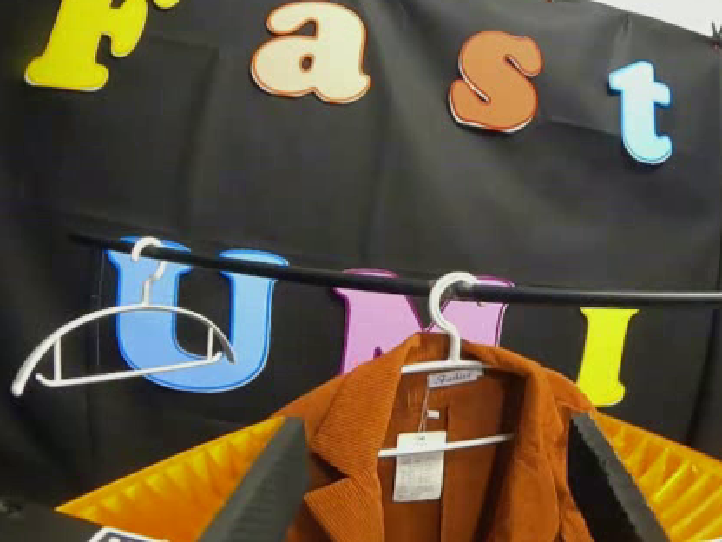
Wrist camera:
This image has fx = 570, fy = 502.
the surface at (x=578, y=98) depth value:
106 cm
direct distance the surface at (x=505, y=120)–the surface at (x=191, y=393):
85 cm
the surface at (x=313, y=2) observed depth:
101 cm
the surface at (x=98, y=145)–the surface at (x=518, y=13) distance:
94 cm
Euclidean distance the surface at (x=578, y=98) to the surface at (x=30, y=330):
125 cm
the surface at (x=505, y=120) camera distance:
105 cm
